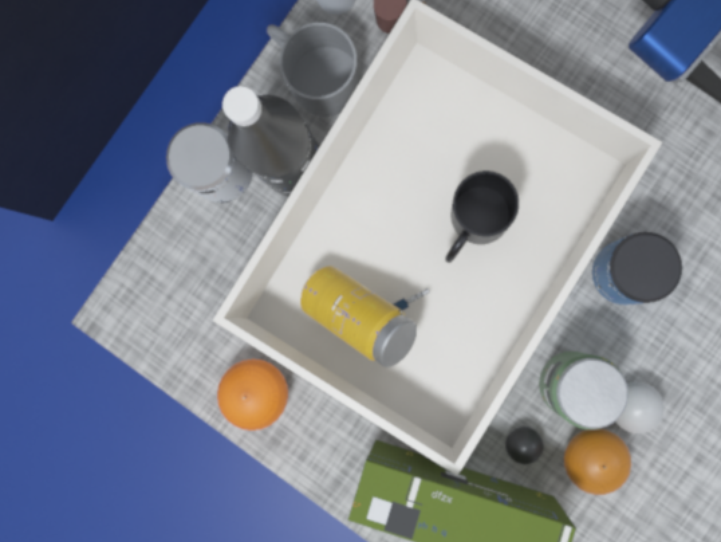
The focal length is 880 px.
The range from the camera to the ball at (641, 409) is 95.1 centimetres.
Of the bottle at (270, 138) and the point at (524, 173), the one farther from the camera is the point at (524, 173).
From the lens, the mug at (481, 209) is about 102.7 centimetres away.
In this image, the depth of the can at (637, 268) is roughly 90.8 centimetres.
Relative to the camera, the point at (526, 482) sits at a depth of 101.2 centimetres.
